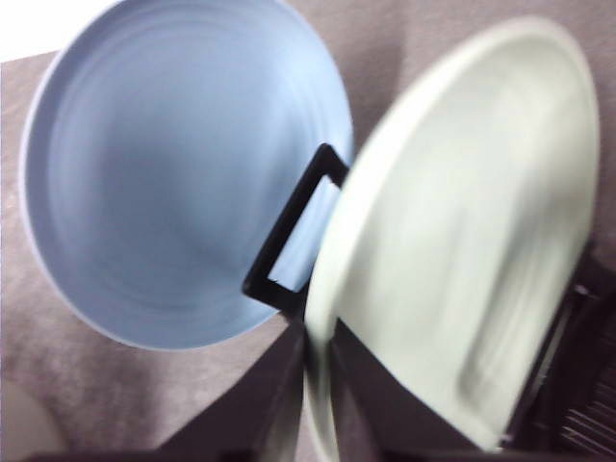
Does the camera see the surface at (418,92) from a shorter distance than the surface at (514,203)? True or false? Answer: True
Estimate depth: the surface at (471,115). Reply in plain English. Answer: Depth: 14.9 cm.
Judging from the image, how far is the surface at (305,360) from the surface at (514,203)? Reply in plain English. Answer: Straight line: 12.0 cm.
Given the surface at (329,368) and the surface at (268,247), return the one closer to the camera. Reply in plain English. Answer: the surface at (329,368)
Determine the additional camera distance of the surface at (511,241) over the surface at (305,360). Reply in plain English. Answer: by 7.5 cm
Any idea how far the surface at (511,241) is from the surface at (471,115)? Reply in plain English. Answer: approx 6.9 cm
How far is the surface at (329,368) located from the surface at (268,247)? Reply in plain English. Answer: Estimated: 14.8 cm.
